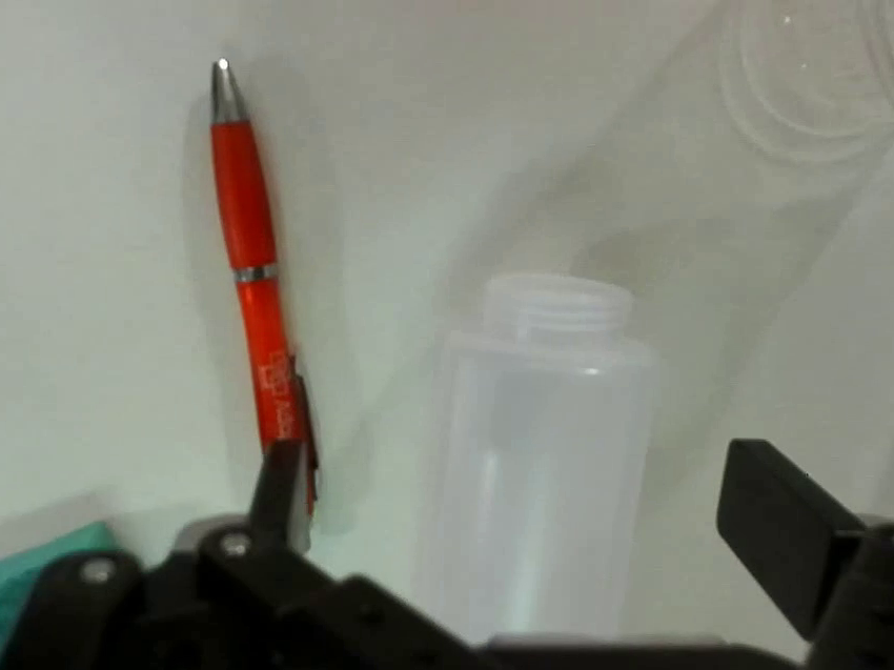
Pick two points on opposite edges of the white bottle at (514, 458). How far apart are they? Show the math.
Physical size ≈ 6.1 cm
Edges: (435, 450), (643, 472)
Size in the image = √((643 − 435)² + (472 − 450)²) = 209 px
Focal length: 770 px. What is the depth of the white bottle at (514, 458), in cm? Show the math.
Distance = focal length × physical size ÷ size in the image = 770 × 6.1 ÷ 209 = 22.5 cm
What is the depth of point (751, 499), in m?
0.149
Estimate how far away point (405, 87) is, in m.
0.207
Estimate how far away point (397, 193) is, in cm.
21.4
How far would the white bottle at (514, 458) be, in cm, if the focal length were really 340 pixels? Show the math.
Distance = focal length × physical size ÷ size in the image = 340 × 6.1 ÷ 209 = 9.9 cm
